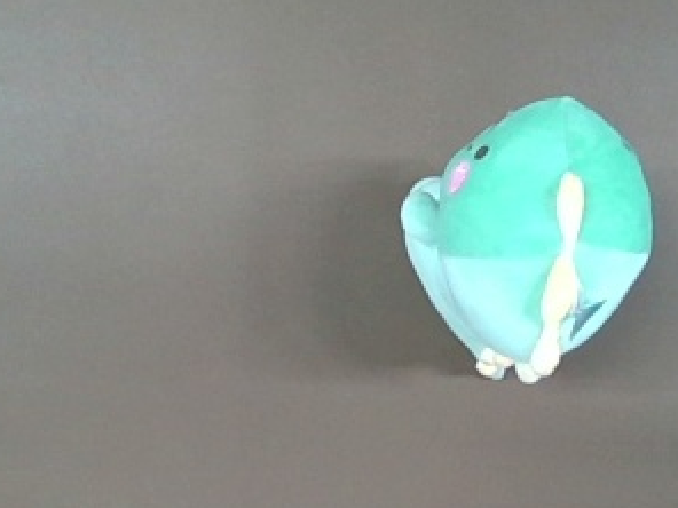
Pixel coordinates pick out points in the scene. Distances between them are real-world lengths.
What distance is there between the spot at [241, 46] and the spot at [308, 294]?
0.163 m
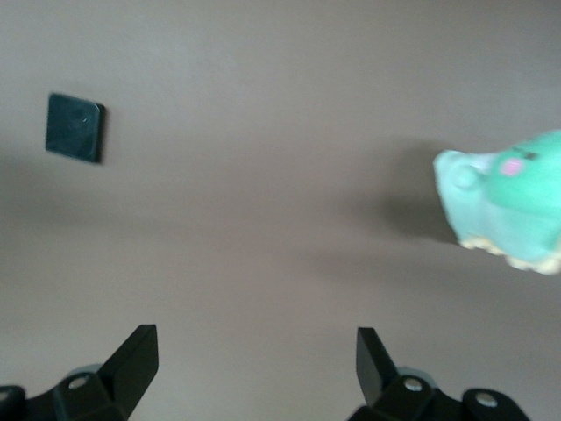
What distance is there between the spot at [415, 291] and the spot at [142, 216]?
0.420 m
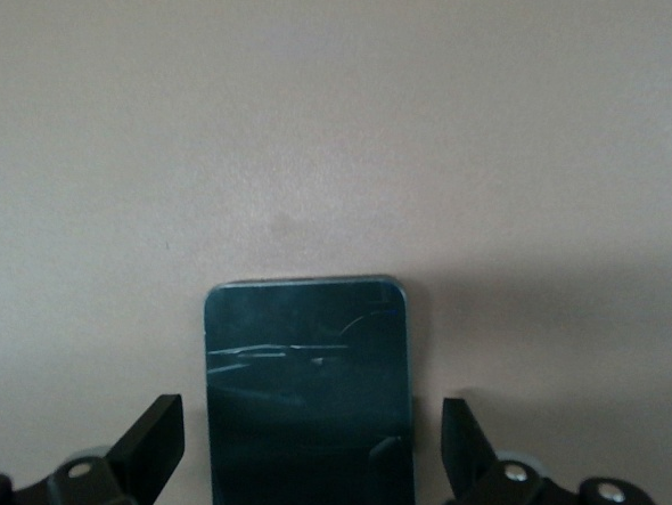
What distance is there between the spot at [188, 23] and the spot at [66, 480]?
0.164 m
